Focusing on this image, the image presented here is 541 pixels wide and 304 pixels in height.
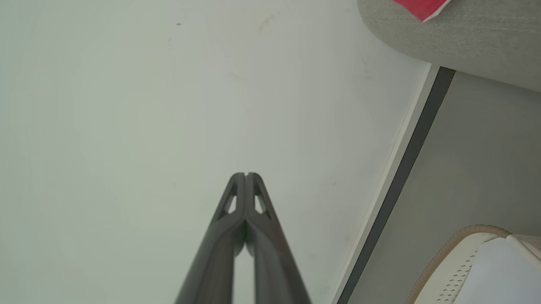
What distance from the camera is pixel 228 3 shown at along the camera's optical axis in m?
0.47

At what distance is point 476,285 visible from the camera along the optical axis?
0.41 meters

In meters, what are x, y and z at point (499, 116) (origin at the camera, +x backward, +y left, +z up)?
(-0.482, -0.418, 0.065)

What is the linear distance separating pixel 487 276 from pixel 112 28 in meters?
0.77

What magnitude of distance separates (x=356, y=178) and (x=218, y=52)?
0.45 m

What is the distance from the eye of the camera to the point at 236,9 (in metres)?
0.47

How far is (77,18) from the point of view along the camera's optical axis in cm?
43.6

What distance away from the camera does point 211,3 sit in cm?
46.4

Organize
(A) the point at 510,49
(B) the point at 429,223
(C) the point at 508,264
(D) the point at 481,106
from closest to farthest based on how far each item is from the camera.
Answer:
(A) the point at 510,49 < (C) the point at 508,264 < (D) the point at 481,106 < (B) the point at 429,223

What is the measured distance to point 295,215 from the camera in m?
0.69

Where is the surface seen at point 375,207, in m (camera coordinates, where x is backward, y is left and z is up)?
(-0.711, -0.286, -0.154)

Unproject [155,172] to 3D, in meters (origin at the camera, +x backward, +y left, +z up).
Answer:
(-0.588, 0.280, -0.051)

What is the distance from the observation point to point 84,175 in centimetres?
56.6

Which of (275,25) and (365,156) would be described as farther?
(365,156)

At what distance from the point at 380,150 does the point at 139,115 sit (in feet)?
1.87

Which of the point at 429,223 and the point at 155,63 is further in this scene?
the point at 429,223

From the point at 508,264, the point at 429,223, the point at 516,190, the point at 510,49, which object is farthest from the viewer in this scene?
the point at 429,223

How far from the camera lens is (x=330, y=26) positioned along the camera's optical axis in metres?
0.51

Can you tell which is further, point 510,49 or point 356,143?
point 356,143

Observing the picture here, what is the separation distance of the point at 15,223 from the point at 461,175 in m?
1.09

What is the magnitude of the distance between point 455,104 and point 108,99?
0.74m

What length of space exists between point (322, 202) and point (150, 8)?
23.05 inches

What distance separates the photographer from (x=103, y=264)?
2.259ft
